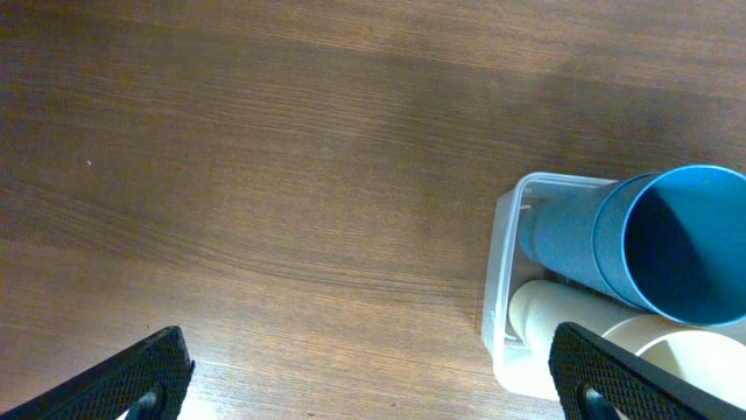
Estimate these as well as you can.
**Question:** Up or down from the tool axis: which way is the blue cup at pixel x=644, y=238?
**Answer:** Down

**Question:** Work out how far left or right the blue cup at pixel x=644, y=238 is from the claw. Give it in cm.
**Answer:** Right: 21 centimeters

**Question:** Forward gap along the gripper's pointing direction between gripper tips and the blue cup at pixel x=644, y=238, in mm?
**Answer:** Approx. 185 millimeters

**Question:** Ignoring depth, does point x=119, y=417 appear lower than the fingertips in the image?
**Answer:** Yes

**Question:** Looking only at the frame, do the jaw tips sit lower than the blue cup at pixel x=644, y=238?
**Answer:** Yes

